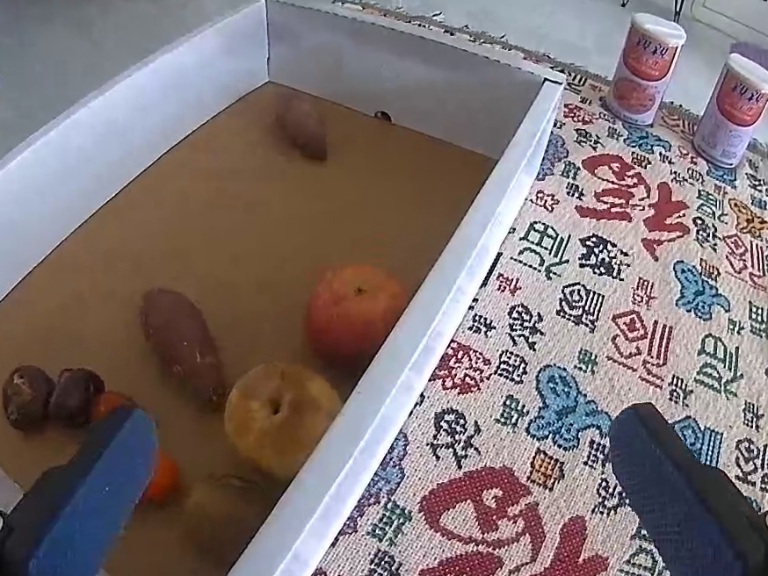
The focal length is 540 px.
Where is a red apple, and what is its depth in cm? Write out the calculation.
Location: (354, 304)
Edge pixels: (322, 358), (378, 268)
Span in pixels = sqrt((378 - 322)**2 + (358 - 268)**2) = 106 px
Real span ~ 6.3 cm
Depth = focal length * real span / span in pixels = 540 * 6.3 / 106 = 32.1 cm
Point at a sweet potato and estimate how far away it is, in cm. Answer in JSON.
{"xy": [174, 323], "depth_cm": 30.9}
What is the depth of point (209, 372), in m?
0.301
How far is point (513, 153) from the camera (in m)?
0.341
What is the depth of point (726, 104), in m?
0.476
